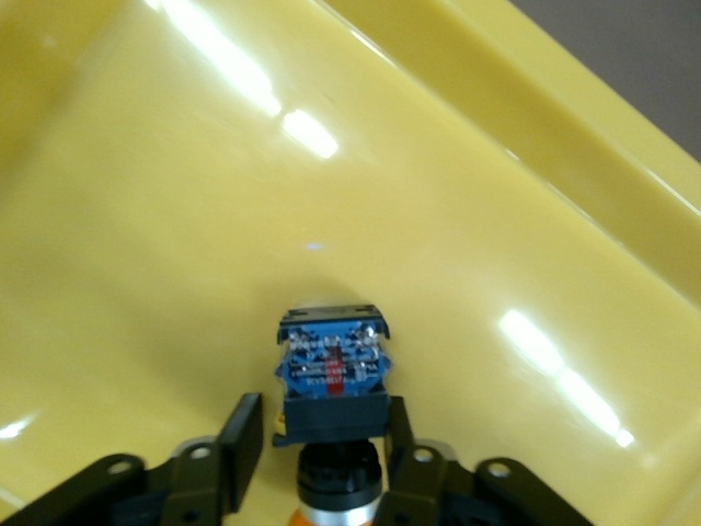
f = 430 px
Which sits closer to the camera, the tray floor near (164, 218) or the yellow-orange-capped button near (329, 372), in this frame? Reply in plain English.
Of the tray floor near (164, 218) and the yellow-orange-capped button near (329, 372), nearest the camera position is the yellow-orange-capped button.
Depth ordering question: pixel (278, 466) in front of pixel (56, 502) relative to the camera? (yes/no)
no
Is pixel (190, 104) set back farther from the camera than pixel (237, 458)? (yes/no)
yes
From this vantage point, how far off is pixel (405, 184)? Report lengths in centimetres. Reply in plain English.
The camera is separated from pixel (405, 184) by 15.6 cm.
